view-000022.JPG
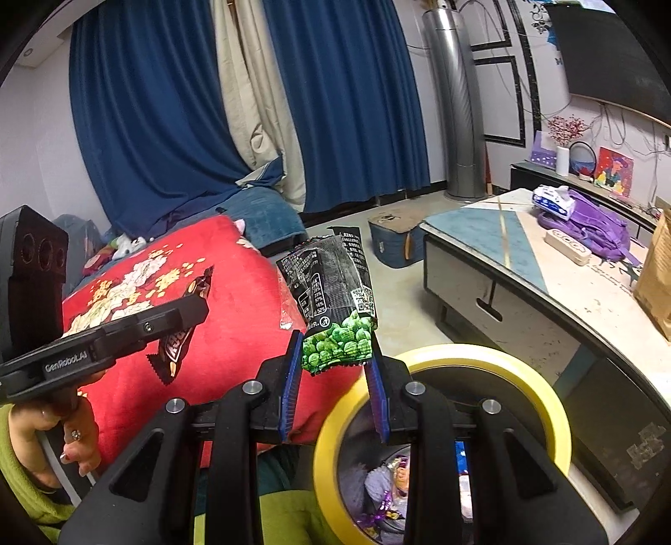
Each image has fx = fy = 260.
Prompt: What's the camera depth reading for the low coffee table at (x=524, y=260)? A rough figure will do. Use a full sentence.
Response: The scene depth at the low coffee table at (x=524, y=260) is 0.52 m.

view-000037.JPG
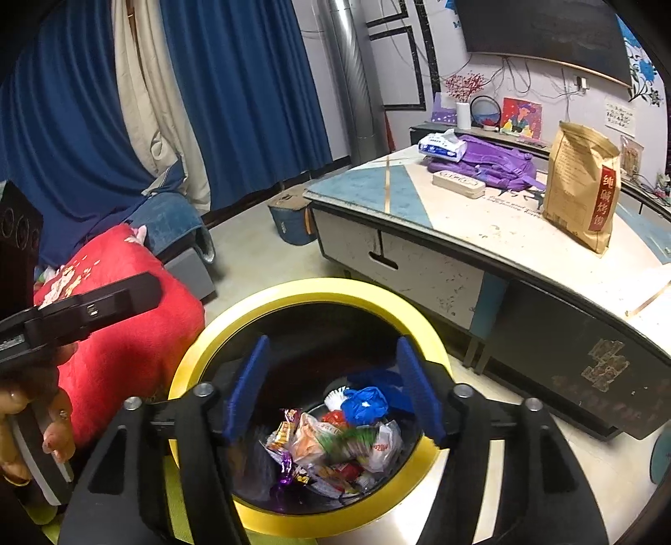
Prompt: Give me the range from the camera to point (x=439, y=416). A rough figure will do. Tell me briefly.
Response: The camera sees point (x=439, y=416) at a depth of 0.06 m.

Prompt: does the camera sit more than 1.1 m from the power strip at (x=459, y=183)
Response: Nope

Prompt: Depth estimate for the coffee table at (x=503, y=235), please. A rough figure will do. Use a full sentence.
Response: From the viewpoint of this photo, the coffee table at (x=503, y=235) is 0.44 m away.

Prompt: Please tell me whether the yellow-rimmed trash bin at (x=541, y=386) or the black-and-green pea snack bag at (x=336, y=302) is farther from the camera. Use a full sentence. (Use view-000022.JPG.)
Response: Between the black-and-green pea snack bag at (x=336, y=302) and the yellow-rimmed trash bin at (x=541, y=386), the one that lies farther from the camera is the yellow-rimmed trash bin.

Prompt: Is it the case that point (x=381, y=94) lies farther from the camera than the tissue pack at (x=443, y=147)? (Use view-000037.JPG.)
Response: Yep

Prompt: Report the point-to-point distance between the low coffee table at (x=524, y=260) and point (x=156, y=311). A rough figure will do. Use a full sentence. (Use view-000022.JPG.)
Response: The segment joining the low coffee table at (x=524, y=260) and point (x=156, y=311) has a length of 0.71 m.

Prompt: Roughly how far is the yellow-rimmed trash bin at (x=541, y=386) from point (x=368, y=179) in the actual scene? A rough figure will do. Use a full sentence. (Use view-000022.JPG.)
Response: The 3D distance between the yellow-rimmed trash bin at (x=541, y=386) and point (x=368, y=179) comes to 2.02 m.

